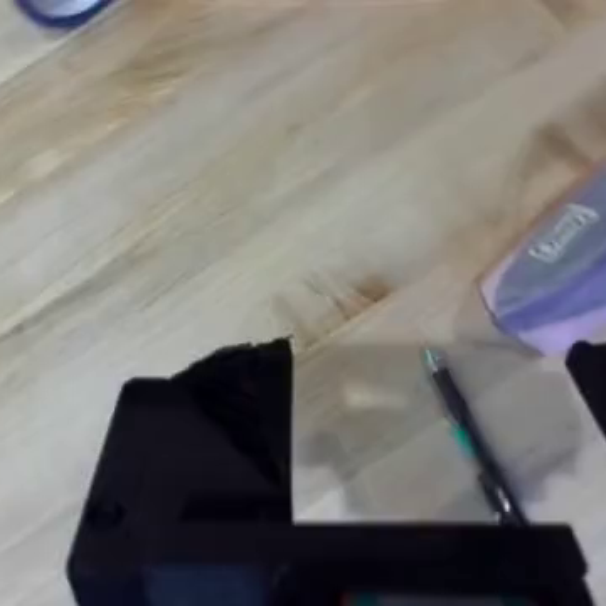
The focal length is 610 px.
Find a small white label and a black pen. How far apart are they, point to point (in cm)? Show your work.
Small white label: at (578, 217), depth ≈ 36.6 cm
Black pen: at (504, 502), depth ≈ 39.1 cm
Difference in the image plane ≈ 18.1 cm
Depth difference = 39.1 - 36.6 = 2.5 cm
Straight-line distance = sqrt(difference in the image plane^2 + depth difference^2) = sqrt(18.1^2 + 2.5^2) = 18.3 cm
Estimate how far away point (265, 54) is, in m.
0.474
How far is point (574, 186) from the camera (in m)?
0.425
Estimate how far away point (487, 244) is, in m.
0.428
